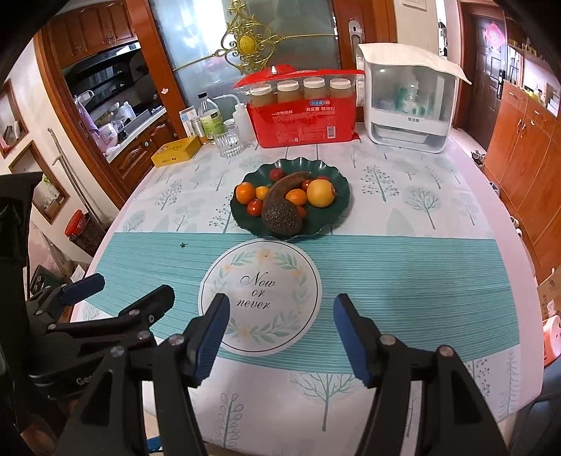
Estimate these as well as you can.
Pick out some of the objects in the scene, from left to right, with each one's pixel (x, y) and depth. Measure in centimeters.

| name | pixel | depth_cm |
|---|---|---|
| yellow tissue box | [182, 150] | 62.9 |
| green plastic bottle | [211, 120] | 61.6 |
| clear drinking glass | [229, 143] | 57.5 |
| white plastic bottle | [241, 116] | 58.2 |
| orange fruit | [245, 192] | 41.7 |
| red tomato | [254, 208] | 40.5 |
| orange fruit | [261, 191] | 42.6 |
| white round placemat | [273, 289] | 32.9 |
| red tomato | [275, 174] | 46.1 |
| red plastic cup package | [287, 106] | 46.5 |
| orange fruit | [298, 196] | 39.0 |
| dark green scalloped plate | [317, 219] | 38.9 |
| orange fruit | [321, 193] | 37.6 |

